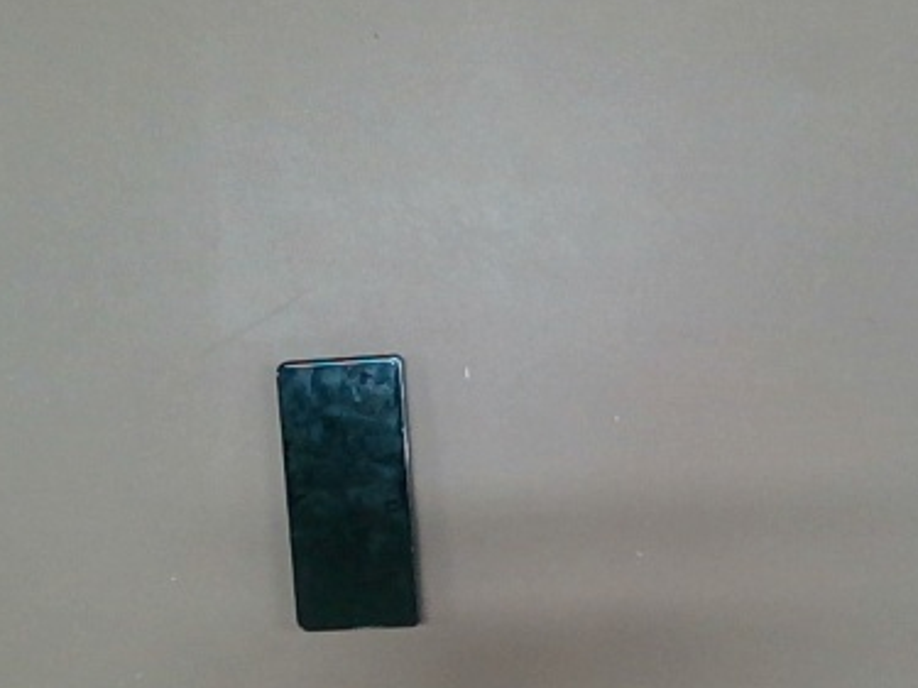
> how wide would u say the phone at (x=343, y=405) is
7.1 centimeters
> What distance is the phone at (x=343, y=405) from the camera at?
53.9 centimeters
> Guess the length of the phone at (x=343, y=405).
15.7 centimeters
